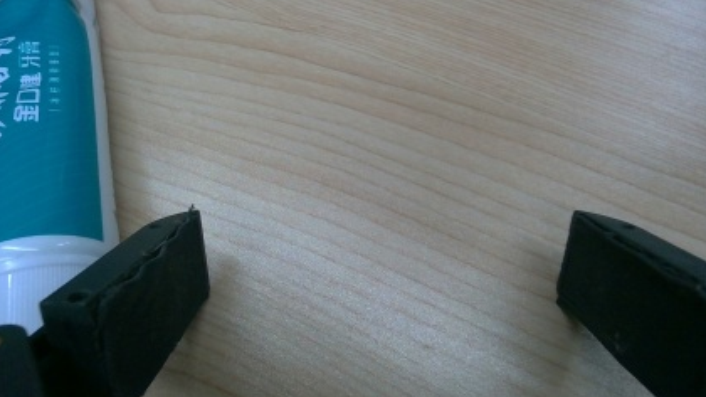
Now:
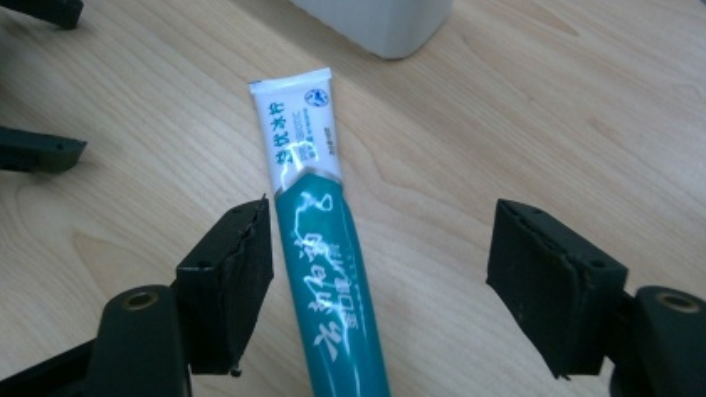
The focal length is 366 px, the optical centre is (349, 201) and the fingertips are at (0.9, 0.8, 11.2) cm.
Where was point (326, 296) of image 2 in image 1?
[1, 96]
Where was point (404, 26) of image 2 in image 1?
out of view
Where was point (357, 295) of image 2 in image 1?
[52, 88]
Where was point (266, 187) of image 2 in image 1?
out of view
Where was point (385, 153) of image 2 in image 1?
out of view
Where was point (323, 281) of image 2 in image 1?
[4, 82]
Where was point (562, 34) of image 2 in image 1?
out of view
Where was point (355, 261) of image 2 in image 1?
[65, 58]
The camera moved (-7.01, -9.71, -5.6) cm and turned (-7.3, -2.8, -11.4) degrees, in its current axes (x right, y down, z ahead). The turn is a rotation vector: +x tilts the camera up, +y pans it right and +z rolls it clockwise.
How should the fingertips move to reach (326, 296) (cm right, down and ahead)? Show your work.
In image 1: (1, 96)
Lens distortion: small
With the camera's turn undone = (1, 96) rotated by (7.3, 2.8, 11.4) degrees = (47, -18)
Shift in y = -18 - 296 = -314 px
Pixels from centre = -18 - 201 = -219 px
Depth = (focal length * move down - pixels from centre * move ahead) / shift = (366 * (-9.71) - (-219) * (-5.6)) / (-314) = (-3553.86 - 1226.4) / (-314) = -4780.26 / (-314) = 15.2 cm
Right of the camera = (x - centre x) * depth / focal length = (326 - 349) * 15.2 / 366 = -1.0 cm
Down from the camera = (y - centre y) * depth / focal length = (296 - 201) * 15.2 / 366 = 3.9 cm
From the fingertips = (right, down, depth) - fingertips = (-1.0, 3.9, 15.2) - (0.9, 0.8, 11.2) = (-1.9, 3.1, 4.0) cm
Between the fingers? no
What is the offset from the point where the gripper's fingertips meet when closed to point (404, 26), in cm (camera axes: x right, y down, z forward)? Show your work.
In image 1: out of view, so can't triangulate
Depth ≈ 19.1 cm
Right of the camera = (x - centre x) * depth / focal length = (404 - 349) * 19.1 / 366 = 2.9 cm
Down from the camera = (y - centre y) * depth / focal length = (26 - 201) * 19.1 / 366 = -9.1 cm
From the fingertips = (right, down, depth) - fingertips = (2.9, -9.1, 19.1) - (0.9, 0.8, 11.2) = (2.0, -9.9, 7.9) cm
Between the fingers? no
